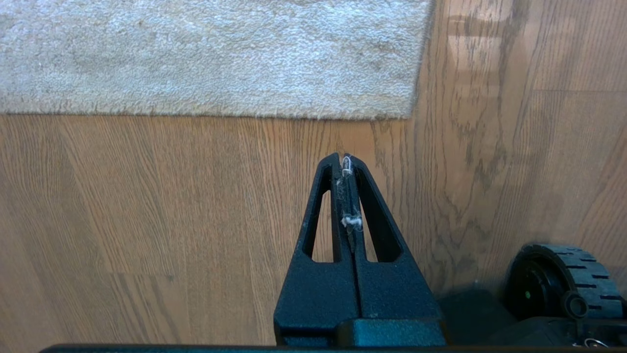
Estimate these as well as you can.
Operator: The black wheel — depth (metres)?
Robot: 0.430
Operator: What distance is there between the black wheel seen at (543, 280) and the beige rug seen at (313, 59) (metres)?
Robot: 0.428
